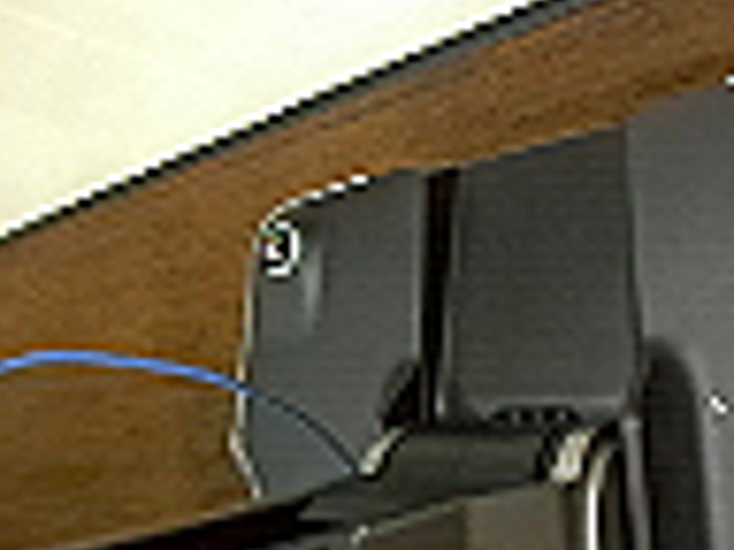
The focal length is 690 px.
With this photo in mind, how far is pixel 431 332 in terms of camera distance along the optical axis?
0.60 m

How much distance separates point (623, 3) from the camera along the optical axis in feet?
2.46

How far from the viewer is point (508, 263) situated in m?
0.60

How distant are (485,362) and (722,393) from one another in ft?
0.68

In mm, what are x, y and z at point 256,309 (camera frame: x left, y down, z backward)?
(110, 35, -734)

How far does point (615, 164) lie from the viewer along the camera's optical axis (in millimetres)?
552

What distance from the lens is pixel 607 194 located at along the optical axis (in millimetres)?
549

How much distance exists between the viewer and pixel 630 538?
0.39m

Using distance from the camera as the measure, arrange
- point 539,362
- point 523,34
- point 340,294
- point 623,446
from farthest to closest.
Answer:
point 523,34 > point 340,294 > point 539,362 > point 623,446

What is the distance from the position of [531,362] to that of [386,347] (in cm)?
13.3

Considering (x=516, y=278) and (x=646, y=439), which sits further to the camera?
(x=516, y=278)

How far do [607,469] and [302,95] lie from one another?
82.0 centimetres

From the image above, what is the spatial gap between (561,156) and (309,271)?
0.27 metres

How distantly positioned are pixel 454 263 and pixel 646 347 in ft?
0.71

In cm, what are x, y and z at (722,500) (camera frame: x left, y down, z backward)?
(-21.8, 14.0, -39.9)

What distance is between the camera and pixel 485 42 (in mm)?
870

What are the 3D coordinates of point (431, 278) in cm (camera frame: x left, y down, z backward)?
(-5.9, 0.3, -61.5)

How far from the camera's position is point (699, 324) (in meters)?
0.44

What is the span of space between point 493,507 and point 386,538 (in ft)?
0.25

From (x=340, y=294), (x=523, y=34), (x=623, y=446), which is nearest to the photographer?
(x=623, y=446)

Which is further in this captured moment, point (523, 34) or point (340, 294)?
point (523, 34)

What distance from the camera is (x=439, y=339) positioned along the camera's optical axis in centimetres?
60.7

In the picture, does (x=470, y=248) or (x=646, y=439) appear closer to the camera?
(x=646, y=439)
